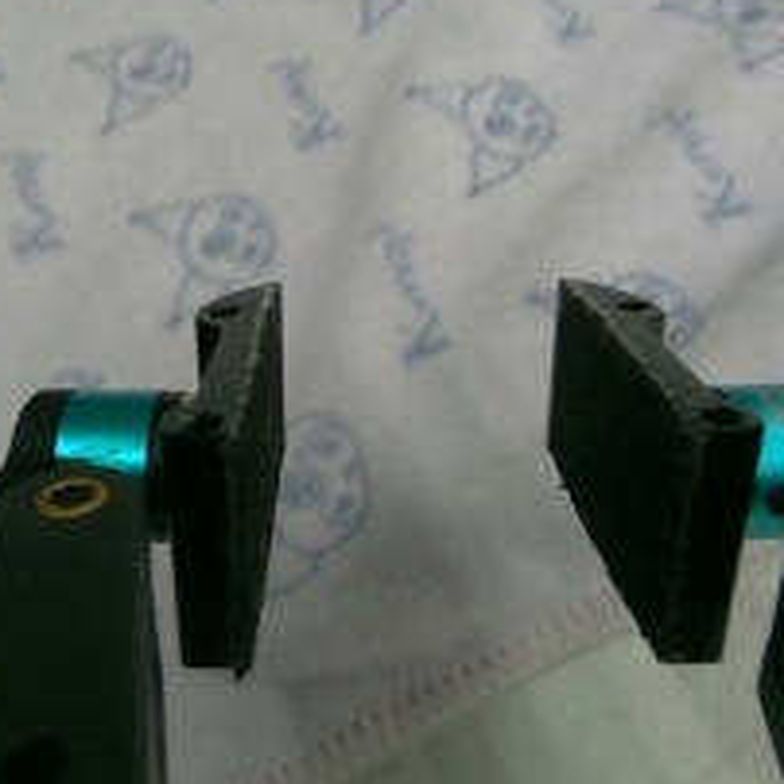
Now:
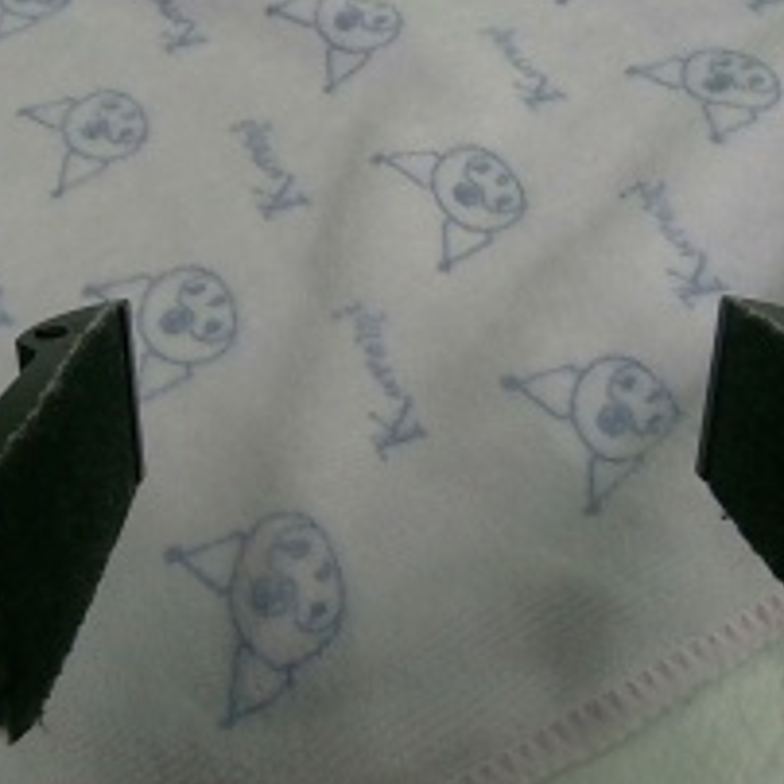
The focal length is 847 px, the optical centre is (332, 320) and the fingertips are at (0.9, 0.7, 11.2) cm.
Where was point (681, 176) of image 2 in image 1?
[710, 104]
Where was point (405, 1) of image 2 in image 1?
out of view
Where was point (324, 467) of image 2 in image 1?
[353, 374]
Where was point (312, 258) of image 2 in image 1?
[345, 185]
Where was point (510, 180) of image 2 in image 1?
[539, 111]
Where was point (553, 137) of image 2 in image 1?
[583, 70]
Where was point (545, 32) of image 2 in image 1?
out of view
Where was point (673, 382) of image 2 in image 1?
[695, 297]
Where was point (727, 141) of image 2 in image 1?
[758, 70]
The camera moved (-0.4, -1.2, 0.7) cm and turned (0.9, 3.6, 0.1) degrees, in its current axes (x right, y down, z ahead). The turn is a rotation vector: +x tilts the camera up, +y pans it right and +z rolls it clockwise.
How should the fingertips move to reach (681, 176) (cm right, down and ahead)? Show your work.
Same point in image 1: (710, 104)
Lens distortion: small
Without the rotation = (710, 104) rotated by (-0.9, -3.6, -0.1) degrees = (646, 123)
Shift in y = 123 − 176 = -53 px
Pixels from centre = 123 − 320 = -197 px
Depth = (focal length × move down − pixels from centre × move ahead) / shift = (847 × (-1.2) − (-197) × 0.7) / (-53) = (-1016.4 − (-137.9)) / (-53) = -878.5 / (-53) = 16.6 cm
Right of the camera = (x − centre x) × depth / focal length = (681 − 332) × 16.6 / 847 = 6.8 cm
Down from the camera = (y − centre y) × depth / focal length = (176 − 320) × 16.6 / 847 = -2.8 cm
From the fingertips = (right, down, depth) − fingertips = (6.8, -2.8, 16.6) − (0.9, 0.7, 11.2) = (5.9, -3.5, 5.4) cm
Between the fingers? no
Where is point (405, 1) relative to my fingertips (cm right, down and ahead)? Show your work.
Same point in image 1: out of view, so can't triangulate
Estimated depth ≈ 19.2 cm
Right of the camera = (x − centre x) × depth / focal length = (405 − 332) × 19.2 / 847 = 1.7 cm
Down from the camera = (y − centre y) × depth / focal length = (1 − 320) × 19.2 / 847 = -7.2 cm
From the fingertips = (right, down, depth) − fingertips = (1.7, -7.2, 19.2) − (0.9, 0.7, 11.2) = (0.8, -7.9, 8.0) cm
Between the fingers? no
